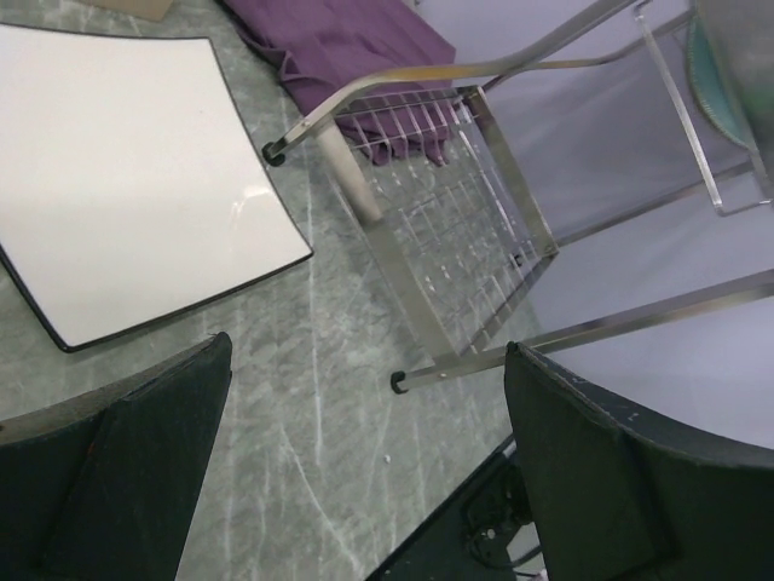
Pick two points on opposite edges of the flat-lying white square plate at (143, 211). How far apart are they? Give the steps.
True span ≈ 21.2 cm
Opposite edges: (67, 33), (178, 310)
Span in the image = √((178 - 67)² + (310 - 33)²) = 298 px
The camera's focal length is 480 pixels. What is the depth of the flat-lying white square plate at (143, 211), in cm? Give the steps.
Depth = focal length · true span / span in the image = 480 · 21.2 / 298 = 34.1 cm
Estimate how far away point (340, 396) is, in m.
0.432
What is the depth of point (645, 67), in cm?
63.5
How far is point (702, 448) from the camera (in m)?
0.066
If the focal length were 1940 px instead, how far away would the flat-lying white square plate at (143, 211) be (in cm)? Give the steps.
Depth = focal length · true span / span in the image = 1940 · 21.2 / 298 = 138.0 cm
